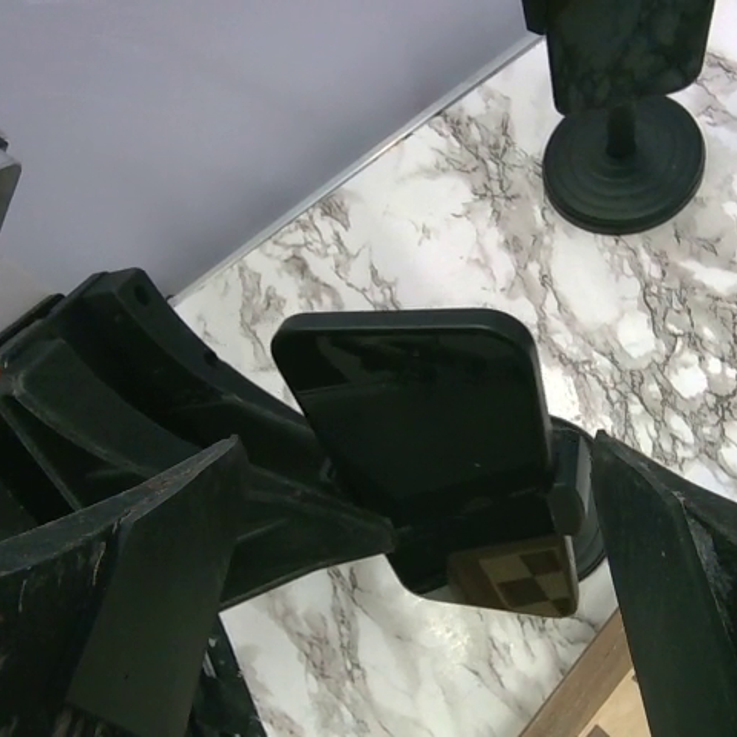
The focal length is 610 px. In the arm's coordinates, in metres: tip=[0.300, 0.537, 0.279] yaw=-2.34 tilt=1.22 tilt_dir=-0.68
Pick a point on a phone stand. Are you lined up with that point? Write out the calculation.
Phone stand: at (624, 157)
Where the gripper would land if lowered straight down: (446, 471)
Gap right in the image ≈ 0.080 m
Gap up in the image ≈ 0.248 m
Image right, in the arm's axes = (cos(yaw), sin(yaw)) = (cos(-2.34), sin(-2.34)) = (-0.696, -0.718)
Image up, in the arm's axes = (-sin(yaw), cos(yaw)) = (0.718, -0.696)
Move = gap right × image right + gap up × image up = 0.080 × (-0.696, -0.718) + 0.248 × (0.718, -0.696) = (0.122, -0.230) m
Target = tip + move = (0.300, 0.537) + (0.122, -0.230) = (0.422, 0.307) m
Length of the move = √(0.122² + (-0.230)²) = 0.260 m
Lined up (within 0.02 m)? 0.260 ≥ 0.02, so no
